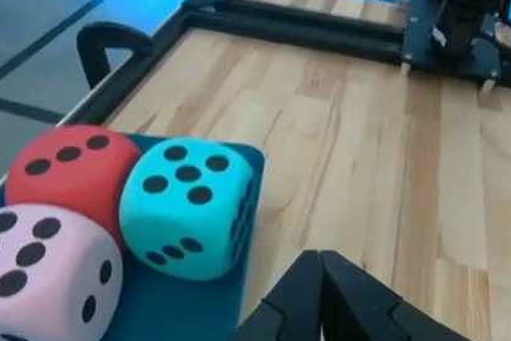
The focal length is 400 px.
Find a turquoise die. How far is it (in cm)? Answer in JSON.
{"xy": [188, 198], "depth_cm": 26.7}
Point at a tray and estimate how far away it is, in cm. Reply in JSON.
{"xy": [177, 315], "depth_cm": 29.7}
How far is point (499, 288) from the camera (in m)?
0.329
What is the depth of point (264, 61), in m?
0.530
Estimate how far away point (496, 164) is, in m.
0.425
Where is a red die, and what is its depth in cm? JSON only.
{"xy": [72, 167], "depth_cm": 27.9}
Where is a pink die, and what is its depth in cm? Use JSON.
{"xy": [27, 278], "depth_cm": 22.3}
